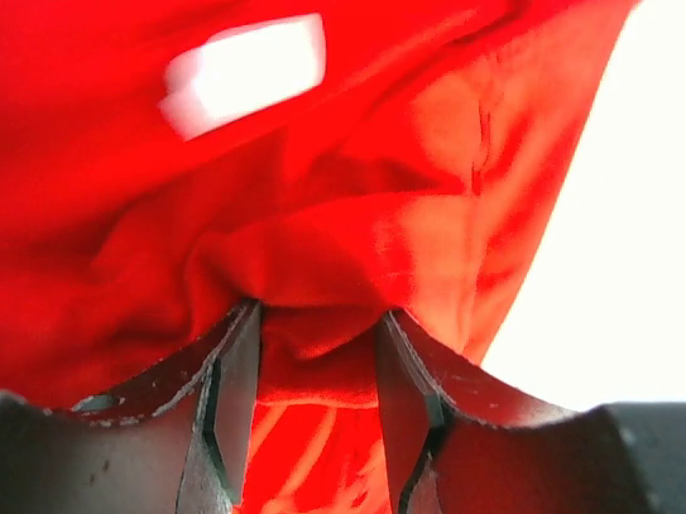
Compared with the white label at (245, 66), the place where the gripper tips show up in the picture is lower.
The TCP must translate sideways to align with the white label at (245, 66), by 18 millimeters to the left.
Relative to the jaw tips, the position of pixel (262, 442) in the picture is lower.
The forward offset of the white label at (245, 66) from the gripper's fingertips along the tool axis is 41 millimeters.
